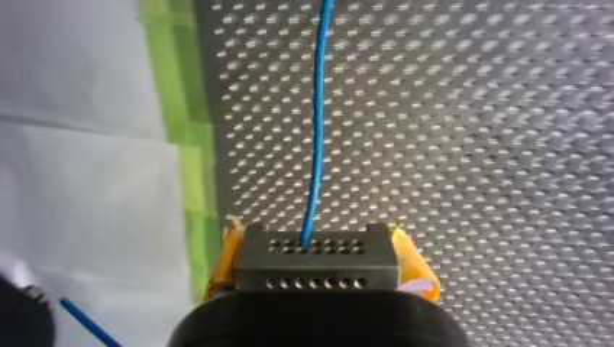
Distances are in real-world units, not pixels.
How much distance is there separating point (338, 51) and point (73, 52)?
10.45 inches

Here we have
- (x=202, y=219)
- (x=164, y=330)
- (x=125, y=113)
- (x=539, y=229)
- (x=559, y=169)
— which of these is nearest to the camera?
(x=559, y=169)

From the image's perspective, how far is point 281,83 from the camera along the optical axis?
1.325ft

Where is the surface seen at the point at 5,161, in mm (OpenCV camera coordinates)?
(-370, -30, 532)

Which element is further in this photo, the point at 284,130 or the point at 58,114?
the point at 58,114

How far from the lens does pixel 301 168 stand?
445mm

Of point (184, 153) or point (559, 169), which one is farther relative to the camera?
point (184, 153)

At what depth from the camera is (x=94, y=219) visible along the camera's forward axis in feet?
1.821

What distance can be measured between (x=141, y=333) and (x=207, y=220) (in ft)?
0.846

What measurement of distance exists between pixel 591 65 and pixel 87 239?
23.28 inches

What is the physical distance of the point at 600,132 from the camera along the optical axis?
0.370 meters

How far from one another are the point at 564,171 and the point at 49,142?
536 mm

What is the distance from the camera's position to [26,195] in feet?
1.840

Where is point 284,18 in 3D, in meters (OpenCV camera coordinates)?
(-0.021, -0.144, 0.374)

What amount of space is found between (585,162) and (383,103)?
186 millimetres

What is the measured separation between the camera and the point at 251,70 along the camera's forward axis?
0.403 m

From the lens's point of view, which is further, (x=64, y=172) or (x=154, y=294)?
(x=154, y=294)

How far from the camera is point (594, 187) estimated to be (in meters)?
0.395

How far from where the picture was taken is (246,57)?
1.306 feet

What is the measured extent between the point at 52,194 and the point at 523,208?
0.541 m

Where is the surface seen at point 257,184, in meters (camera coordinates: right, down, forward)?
(-0.056, -0.001, 0.465)

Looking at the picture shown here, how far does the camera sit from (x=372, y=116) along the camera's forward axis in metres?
0.402

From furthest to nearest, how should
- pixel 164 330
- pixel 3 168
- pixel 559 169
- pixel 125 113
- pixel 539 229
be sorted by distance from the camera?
pixel 164 330 > pixel 3 168 > pixel 125 113 > pixel 539 229 > pixel 559 169
